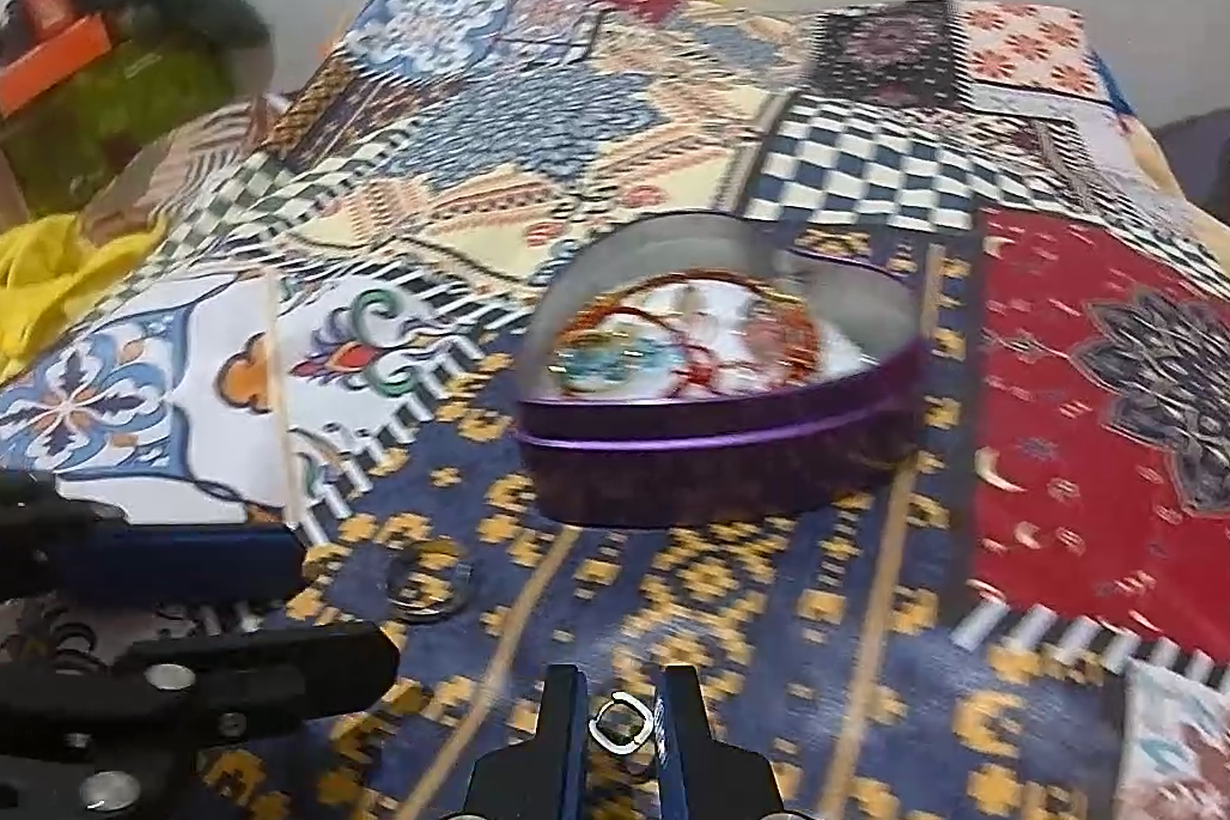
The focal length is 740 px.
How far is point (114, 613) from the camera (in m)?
0.139
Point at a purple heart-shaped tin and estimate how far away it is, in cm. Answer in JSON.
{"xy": [728, 425], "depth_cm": 14.9}
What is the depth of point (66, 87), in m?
1.034
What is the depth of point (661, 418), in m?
0.149
